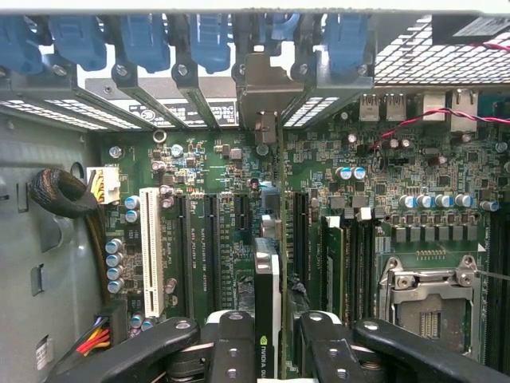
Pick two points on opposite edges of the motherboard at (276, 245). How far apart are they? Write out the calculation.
Real size ≈ 27.3 cm
Endpoints: (106, 257), (490, 232)
Apparent size = √((490 - 106)² + (257 - 232)²) = 385 px
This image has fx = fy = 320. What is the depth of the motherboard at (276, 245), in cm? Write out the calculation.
Depth = focal length · real size / apparent size = 320 · 27.3 / 385 = 22.7 cm
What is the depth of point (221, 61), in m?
0.099
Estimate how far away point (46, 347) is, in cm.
16.4
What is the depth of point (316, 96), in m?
0.120
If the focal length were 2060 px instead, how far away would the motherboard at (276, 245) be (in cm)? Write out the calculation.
Depth = focal length · real size / apparent size = 2060 · 27.3 / 385 = 146.1 cm
